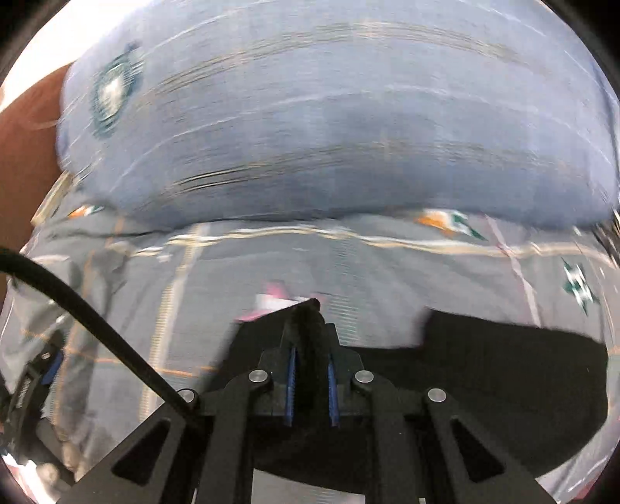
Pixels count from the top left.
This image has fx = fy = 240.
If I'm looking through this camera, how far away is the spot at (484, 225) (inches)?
10.9
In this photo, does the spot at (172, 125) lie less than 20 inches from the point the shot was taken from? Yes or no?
Yes.
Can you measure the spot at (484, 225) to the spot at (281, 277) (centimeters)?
30.0
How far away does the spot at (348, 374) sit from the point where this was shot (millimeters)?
78
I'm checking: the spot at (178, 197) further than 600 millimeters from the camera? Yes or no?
No.
